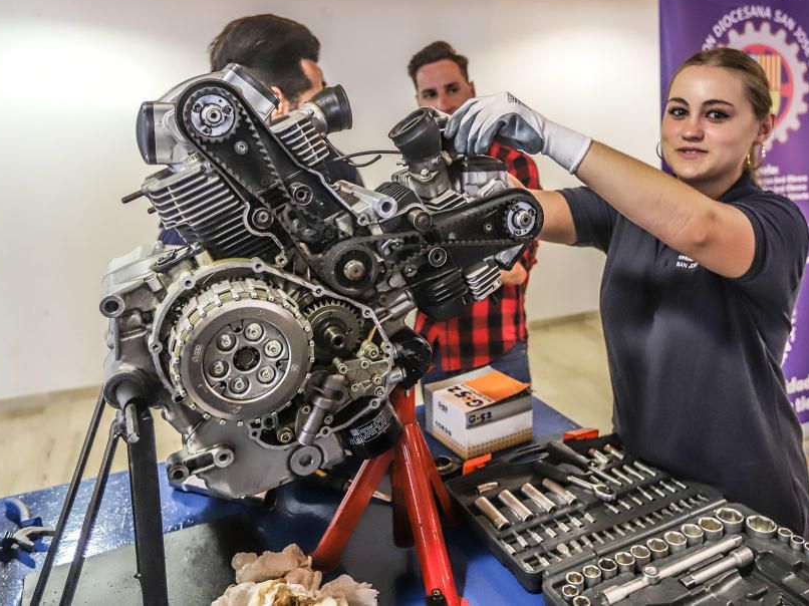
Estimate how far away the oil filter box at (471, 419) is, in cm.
161.3
